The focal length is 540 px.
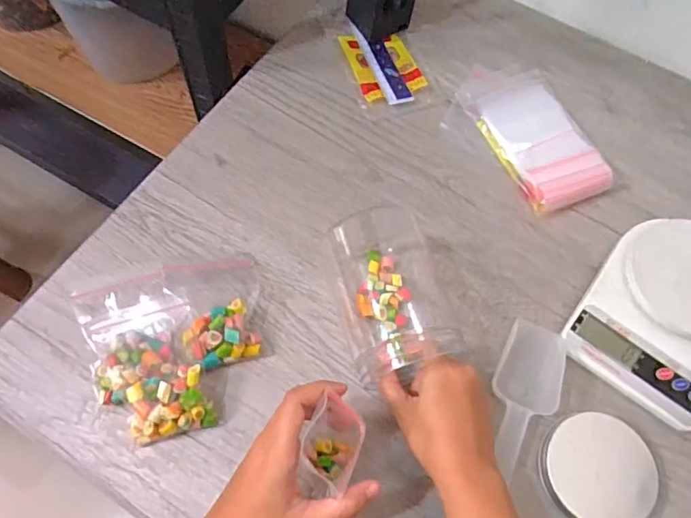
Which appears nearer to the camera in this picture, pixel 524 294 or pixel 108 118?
pixel 524 294

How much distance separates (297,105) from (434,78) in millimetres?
158

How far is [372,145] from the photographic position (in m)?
0.570

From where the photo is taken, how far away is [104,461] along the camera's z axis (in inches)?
16.71

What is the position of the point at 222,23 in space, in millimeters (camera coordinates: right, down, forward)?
(-131, -252, 577)

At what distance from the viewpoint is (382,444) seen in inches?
17.25

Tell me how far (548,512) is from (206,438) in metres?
0.278

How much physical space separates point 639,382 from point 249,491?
0.336 metres

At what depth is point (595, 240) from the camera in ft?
1.725

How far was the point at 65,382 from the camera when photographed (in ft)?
1.473

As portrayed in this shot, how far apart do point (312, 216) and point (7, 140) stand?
124.0 cm

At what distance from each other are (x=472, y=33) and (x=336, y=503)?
1.801 ft

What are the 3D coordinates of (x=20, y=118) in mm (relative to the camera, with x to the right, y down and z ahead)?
(-807, -350, 1342)

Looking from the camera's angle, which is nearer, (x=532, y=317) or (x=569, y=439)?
(x=569, y=439)

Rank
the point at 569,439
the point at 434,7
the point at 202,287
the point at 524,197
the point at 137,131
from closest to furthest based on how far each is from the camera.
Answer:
the point at 569,439
the point at 202,287
the point at 524,197
the point at 434,7
the point at 137,131

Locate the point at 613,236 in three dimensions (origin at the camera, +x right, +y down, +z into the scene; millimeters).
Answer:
(260, -22, 524)

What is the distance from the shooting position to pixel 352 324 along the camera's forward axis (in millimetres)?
481

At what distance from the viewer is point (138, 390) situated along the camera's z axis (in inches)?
16.71

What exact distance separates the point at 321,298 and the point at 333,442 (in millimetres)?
132

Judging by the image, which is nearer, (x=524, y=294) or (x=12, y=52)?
(x=524, y=294)

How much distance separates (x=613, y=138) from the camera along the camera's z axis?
1.978 feet

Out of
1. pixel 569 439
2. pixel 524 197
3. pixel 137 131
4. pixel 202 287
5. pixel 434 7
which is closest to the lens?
pixel 569 439

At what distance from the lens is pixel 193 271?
1.599ft
